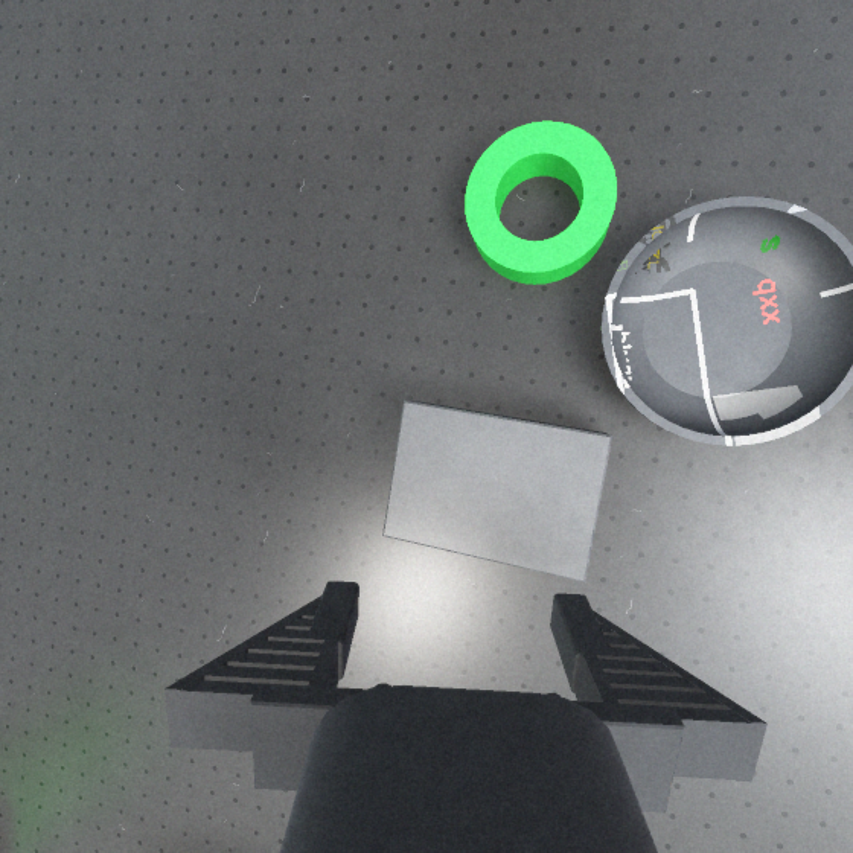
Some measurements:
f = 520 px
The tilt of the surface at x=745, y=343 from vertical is 90 deg.
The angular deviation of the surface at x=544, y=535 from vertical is 90 deg.
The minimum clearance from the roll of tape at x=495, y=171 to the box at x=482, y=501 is 5.5 cm.
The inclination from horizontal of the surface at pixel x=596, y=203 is 0 deg.
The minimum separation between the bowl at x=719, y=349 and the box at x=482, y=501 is 1.2 cm.
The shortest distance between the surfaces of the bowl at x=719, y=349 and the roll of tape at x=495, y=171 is 1.2 cm.
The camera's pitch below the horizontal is 77 deg.
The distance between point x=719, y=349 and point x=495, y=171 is 10.7 cm.
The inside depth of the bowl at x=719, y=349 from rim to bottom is 1.8 cm.
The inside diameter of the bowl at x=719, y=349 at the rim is 7.7 cm.
